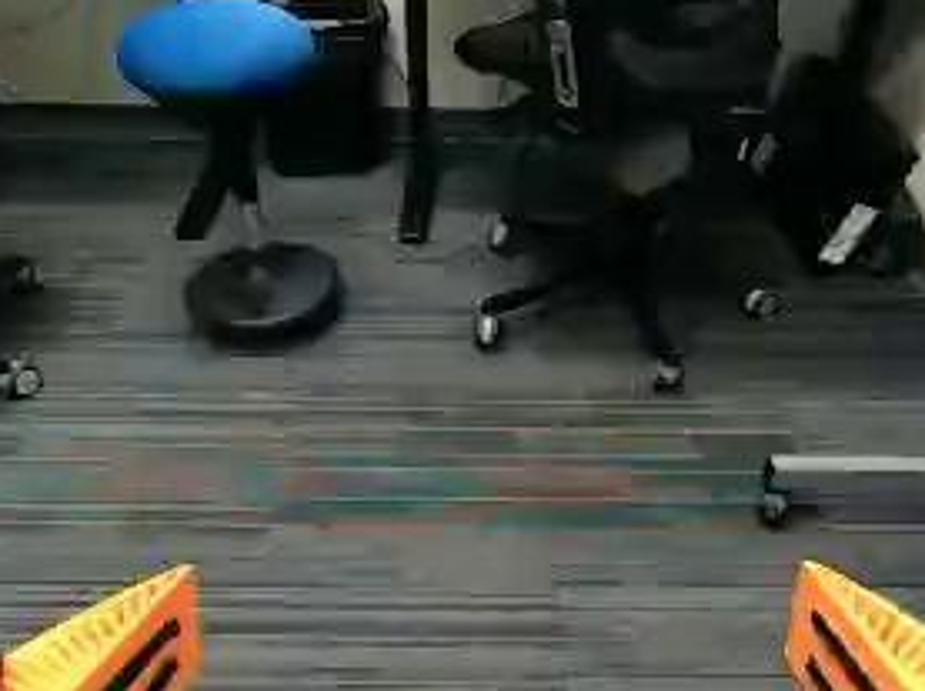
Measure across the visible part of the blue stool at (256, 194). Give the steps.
Physical size ≈ 59.8 cm
Opposite edges: (201, 2), (298, 335)
Size in the image = √((298 - 201)² + (335 - 2)²) = 347 px
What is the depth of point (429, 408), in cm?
148.3
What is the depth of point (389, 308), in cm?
172.9
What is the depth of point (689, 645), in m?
1.11
